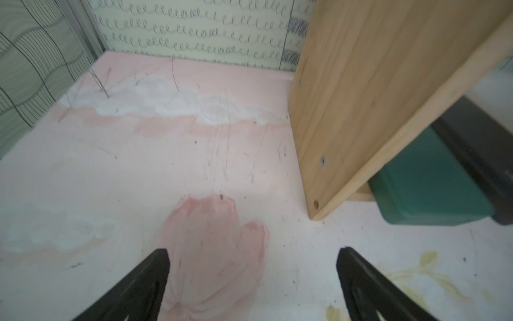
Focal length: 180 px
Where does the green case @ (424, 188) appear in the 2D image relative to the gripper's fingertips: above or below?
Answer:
above
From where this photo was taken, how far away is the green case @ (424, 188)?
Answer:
13.3 cm
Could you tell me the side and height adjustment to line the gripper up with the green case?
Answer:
12.7 cm right; 0.8 cm up
